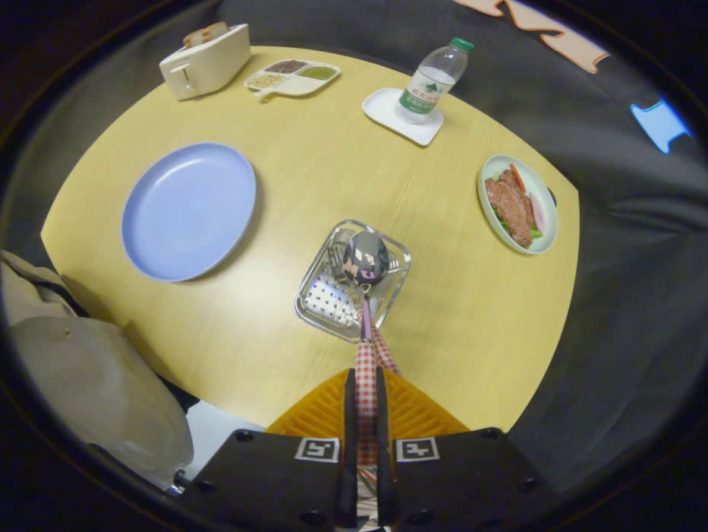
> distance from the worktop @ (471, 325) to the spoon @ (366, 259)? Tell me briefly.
9 inches
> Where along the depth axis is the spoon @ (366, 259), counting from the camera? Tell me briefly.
7 inches.
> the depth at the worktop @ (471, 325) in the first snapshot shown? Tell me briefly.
Around 13 inches.
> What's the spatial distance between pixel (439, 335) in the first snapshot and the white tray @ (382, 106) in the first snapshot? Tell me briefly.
Around 17 inches.
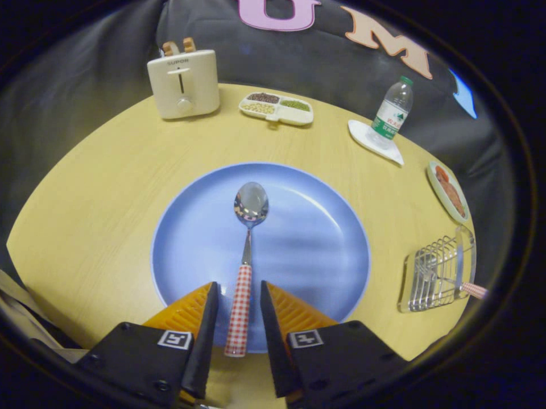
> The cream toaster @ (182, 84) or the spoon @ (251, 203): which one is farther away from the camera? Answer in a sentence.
That would be the cream toaster.
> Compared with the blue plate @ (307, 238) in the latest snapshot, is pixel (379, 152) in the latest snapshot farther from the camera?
yes
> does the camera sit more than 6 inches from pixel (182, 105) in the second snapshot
yes
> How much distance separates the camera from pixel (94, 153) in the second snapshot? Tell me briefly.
Somewhere near 9 inches.
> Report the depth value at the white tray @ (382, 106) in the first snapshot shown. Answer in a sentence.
The white tray @ (382, 106) in the first snapshot shown sits about 14 inches away.
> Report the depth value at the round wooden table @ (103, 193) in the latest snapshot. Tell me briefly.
8 inches.
